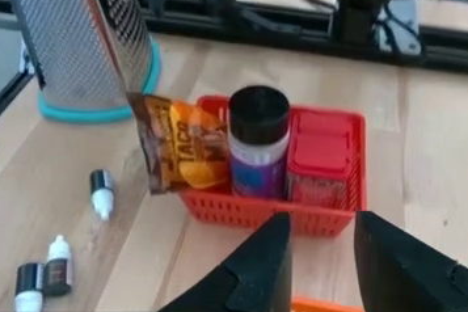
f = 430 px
> Teleop check — nudging the hand 0.48 m forward, would it still be short of the brown packet near [171, 143]? True or false?
False.
> In the direction the gripper is pointing, how far off is the dark can near [257, 136]?
0.190 m.
> Check the distance from my fingertips to the red carton near [320, 160].
0.204 m.
> gripper to the dark can near [257, 136]: go left or go right?
Left.
